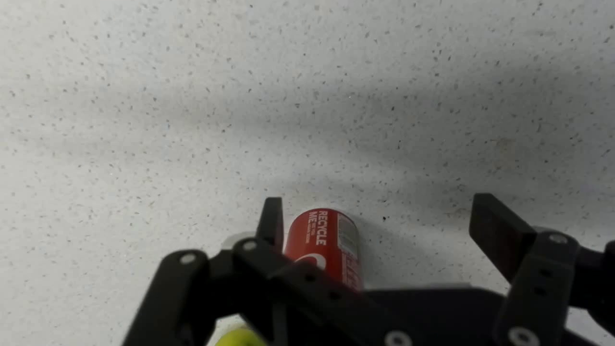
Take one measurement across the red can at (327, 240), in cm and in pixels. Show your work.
True size ≈ 5.9 cm
Edges: (291, 224), (360, 256)
Apparent size = sqrt((360 - 291)^2 + (256 - 224)^2) = 76 px
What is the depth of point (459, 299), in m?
0.088
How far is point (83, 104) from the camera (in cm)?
25.0
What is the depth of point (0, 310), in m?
0.350
